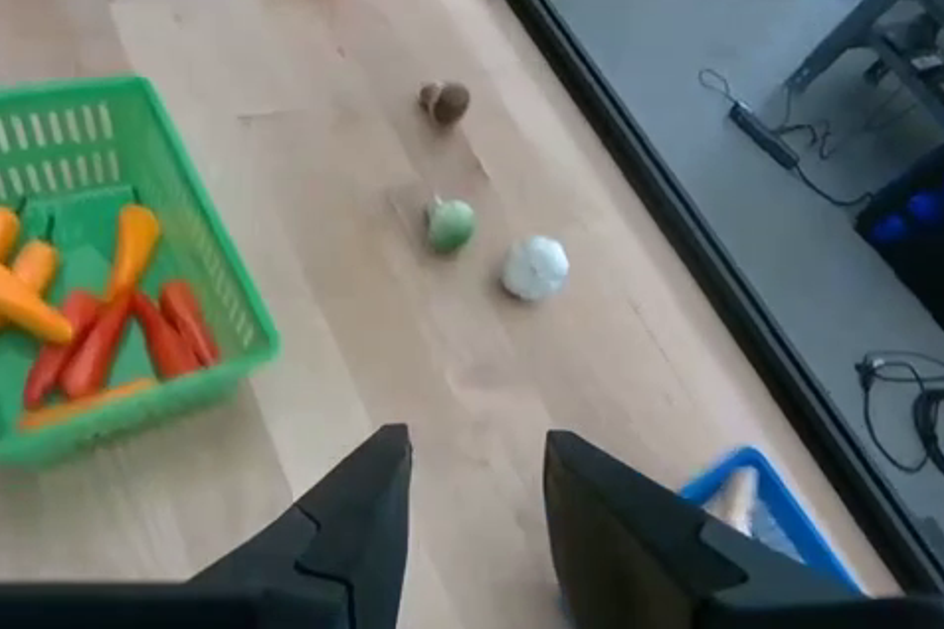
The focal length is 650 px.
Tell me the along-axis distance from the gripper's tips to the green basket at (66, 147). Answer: Roughly 20.3 centimetres
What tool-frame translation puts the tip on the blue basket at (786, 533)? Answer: Right by 15.4 centimetres, then down by 12.9 centimetres, then forward by 14.7 centimetres
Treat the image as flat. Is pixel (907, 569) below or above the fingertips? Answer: Below
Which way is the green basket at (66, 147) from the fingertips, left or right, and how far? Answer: Left by 17.2 centimetres
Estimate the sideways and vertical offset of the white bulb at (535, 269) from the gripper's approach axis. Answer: Right by 4.9 centimetres, then down by 3.1 centimetres
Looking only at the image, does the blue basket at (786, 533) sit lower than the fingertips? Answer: Yes
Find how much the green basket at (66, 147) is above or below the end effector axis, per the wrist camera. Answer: Up by 3.7 centimetres
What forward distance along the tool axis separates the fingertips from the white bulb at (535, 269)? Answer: Roughly 24.9 centimetres
